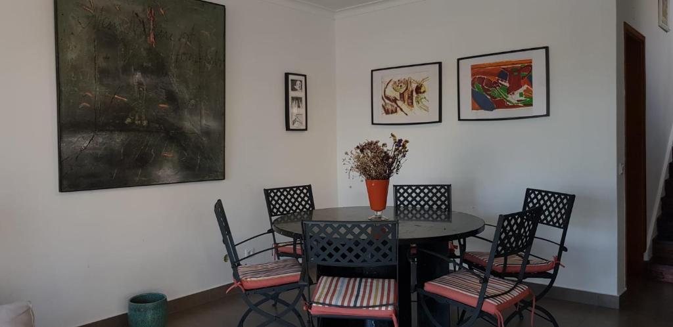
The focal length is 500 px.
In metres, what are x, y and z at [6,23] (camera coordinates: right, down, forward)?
(-2.09, -0.88, 3.14)

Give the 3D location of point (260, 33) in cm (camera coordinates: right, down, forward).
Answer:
(-72, -123, 473)

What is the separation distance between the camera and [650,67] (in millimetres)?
5086

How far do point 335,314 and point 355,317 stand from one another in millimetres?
114

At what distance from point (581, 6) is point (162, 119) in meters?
3.48

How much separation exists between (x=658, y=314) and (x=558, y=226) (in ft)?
3.53

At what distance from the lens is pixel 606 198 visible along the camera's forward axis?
13.0 feet

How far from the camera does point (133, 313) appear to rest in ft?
11.7

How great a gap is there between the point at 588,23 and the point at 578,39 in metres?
0.14

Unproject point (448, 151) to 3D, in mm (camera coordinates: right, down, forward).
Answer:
(1082, -117, 4805)

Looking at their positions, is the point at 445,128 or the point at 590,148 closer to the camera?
the point at 590,148

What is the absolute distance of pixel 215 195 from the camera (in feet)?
14.4

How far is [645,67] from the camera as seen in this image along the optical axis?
4.87 metres

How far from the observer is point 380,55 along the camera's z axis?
5227mm

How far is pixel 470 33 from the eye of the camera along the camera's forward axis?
15.1ft

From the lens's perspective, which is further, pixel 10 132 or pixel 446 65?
pixel 446 65

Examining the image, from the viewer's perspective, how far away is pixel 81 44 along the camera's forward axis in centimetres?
345

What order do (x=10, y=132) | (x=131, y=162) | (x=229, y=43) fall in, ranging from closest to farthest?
(x=10, y=132)
(x=131, y=162)
(x=229, y=43)

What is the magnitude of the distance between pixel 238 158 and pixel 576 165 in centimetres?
291

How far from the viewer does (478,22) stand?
14.9ft

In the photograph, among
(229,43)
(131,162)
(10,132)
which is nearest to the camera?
(10,132)

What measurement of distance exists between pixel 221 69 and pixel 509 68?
2.52 meters

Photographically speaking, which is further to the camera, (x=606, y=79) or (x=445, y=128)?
(x=445, y=128)
